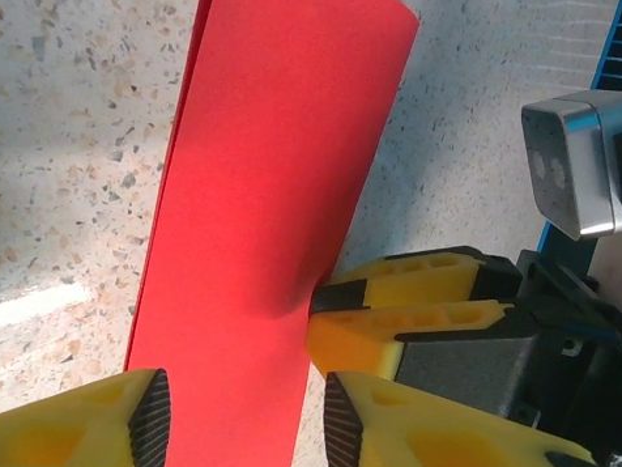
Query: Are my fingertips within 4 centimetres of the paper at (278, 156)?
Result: no
